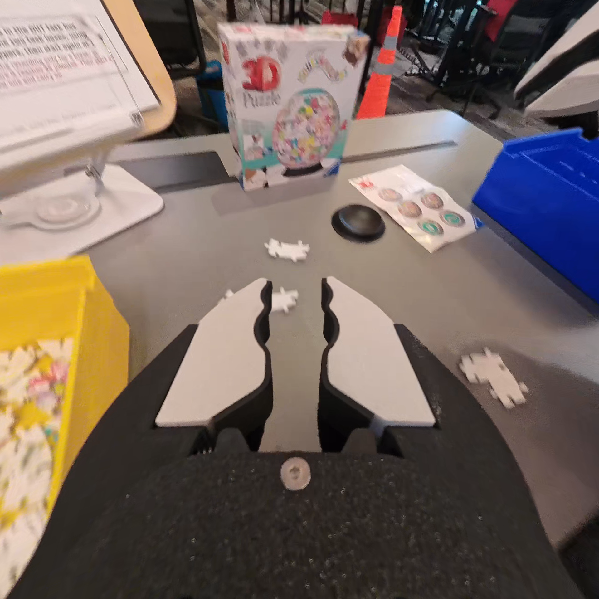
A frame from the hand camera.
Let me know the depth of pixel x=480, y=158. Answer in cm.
58.3 cm.
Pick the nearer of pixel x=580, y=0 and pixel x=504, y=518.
Pixel x=504, y=518.
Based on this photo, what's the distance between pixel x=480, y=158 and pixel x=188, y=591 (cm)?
79.2 cm.
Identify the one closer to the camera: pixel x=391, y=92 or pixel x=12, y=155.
Pixel x=12, y=155.
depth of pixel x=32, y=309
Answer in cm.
22.4 cm.
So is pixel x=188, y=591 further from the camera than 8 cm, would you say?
No.
